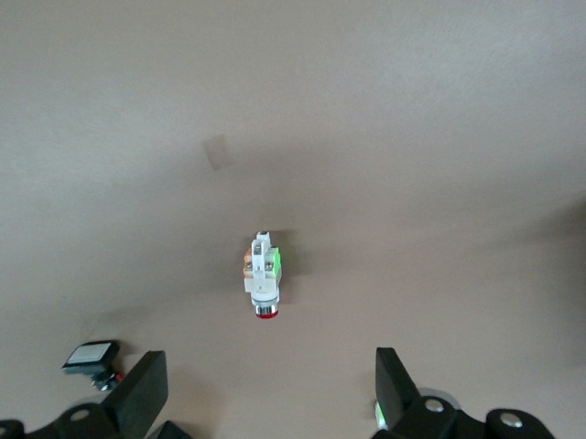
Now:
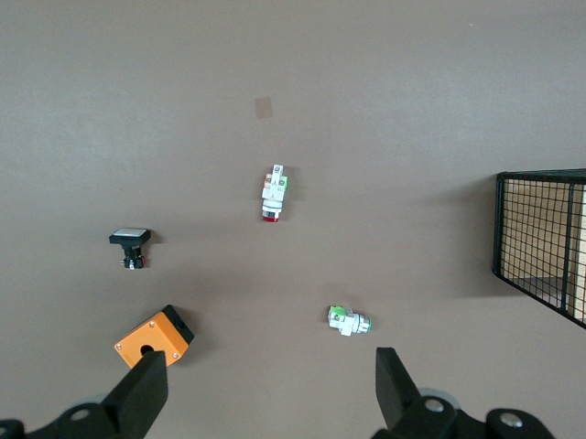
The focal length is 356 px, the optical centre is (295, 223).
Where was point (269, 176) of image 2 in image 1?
[249, 260]
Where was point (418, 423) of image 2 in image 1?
on the gripper
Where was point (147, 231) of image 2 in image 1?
[113, 345]
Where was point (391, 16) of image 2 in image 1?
out of view
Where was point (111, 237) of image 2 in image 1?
[65, 367]
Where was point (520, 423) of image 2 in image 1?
on the gripper
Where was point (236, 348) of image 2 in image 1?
out of view
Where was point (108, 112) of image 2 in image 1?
[11, 203]
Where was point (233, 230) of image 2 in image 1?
[221, 326]
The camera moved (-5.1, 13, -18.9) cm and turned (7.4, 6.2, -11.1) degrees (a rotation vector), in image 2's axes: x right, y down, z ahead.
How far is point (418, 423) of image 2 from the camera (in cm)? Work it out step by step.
In image 1: it moves with the camera, so can't triangulate
Estimated depth ≈ 9.6 cm
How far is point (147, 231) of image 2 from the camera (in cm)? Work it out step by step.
In image 1: (113, 345)
Lens distortion: small
Without the rotation = (113, 345) rotated by (-7.4, -6.2, 11.1) degrees = (22, 363)
Shift in y = 363 - 231 = 132 px
Pixels from centre = 363 - 223 = 140 px
Depth = (focal length · move down - pixels from centre · move ahead) / shift = (356 · 13 - 140 · (-18.9)) / 132 = (4628 - (-2646)) / 132 = 7274 / 132 = 55.1 cm
